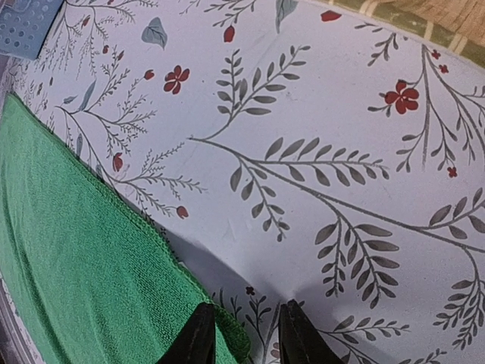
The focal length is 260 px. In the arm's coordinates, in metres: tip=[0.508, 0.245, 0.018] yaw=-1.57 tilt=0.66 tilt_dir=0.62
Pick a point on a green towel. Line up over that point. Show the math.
Green towel: at (101, 292)
Going straight down, the gripper lands at: (254, 305)
Gap right in the picture ~ -0.110 m
Gap up in the picture ~ -0.017 m, ignoring height (the point only appears above the landing spot because of the viewpoint)
Picture right, in the arm's axes = (cos(yaw), sin(yaw)) = (cos(-1.57), sin(-1.57)) = (0.001, -1.000)
Picture up, in the arm's axes = (-sin(yaw), cos(yaw)) = (1.000, 0.001)
Move = gap right * picture right + gap up * picture up = -0.110 * (0.001, -1.000) + (-0.017) * (1.000, 0.001) = (-0.017, 0.110) m
Goal = tip + move = (0.508, 0.245) + (-0.017, 0.110) = (0.491, 0.355) m
Length of the move = sqrt((-0.017)**2 + 0.110**2) = 0.111 m
Lined up before moving (within 0.02 m)? 0.111 >= 0.02, so no
